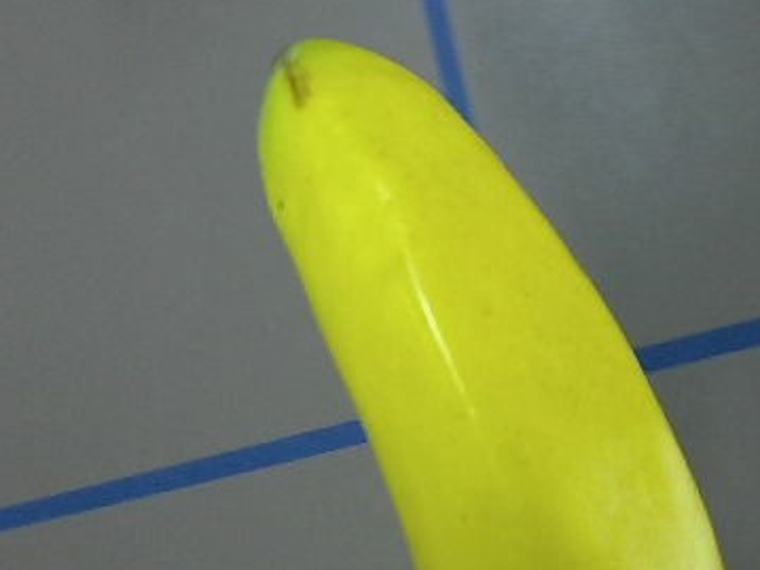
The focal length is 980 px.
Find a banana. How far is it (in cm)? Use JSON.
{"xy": [532, 467], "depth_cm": 13.5}
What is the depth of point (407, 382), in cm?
14.5
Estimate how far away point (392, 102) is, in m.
0.170
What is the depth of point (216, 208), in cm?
45.0
